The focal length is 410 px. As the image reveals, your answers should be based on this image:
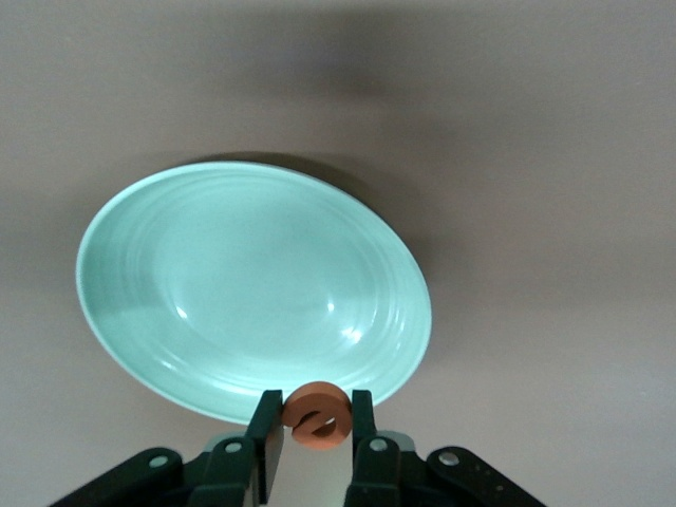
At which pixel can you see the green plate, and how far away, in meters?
(243, 285), 0.241 meters

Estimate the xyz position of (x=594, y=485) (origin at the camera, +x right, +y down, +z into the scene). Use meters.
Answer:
(0.230, 0.207, 0.369)

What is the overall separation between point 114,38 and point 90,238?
0.094 metres

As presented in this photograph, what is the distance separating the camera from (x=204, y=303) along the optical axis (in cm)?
25.0

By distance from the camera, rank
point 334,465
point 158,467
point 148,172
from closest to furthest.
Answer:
point 158,467 < point 148,172 < point 334,465

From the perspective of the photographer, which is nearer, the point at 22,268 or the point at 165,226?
the point at 165,226

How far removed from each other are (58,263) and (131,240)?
6.1 cm

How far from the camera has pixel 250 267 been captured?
0.233 metres

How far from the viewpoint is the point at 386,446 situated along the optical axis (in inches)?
4.56

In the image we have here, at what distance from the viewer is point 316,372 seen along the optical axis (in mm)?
275

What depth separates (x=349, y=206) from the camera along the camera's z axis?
0.195m

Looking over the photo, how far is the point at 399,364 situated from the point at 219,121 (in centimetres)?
17.0

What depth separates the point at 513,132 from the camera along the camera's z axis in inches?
7.43

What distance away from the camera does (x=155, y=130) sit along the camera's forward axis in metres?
0.194

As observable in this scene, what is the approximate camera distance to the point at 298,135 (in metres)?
0.193

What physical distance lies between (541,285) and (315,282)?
0.435ft

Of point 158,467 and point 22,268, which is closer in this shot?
point 158,467

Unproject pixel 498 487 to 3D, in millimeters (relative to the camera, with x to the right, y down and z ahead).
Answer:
(37, 55, 97)
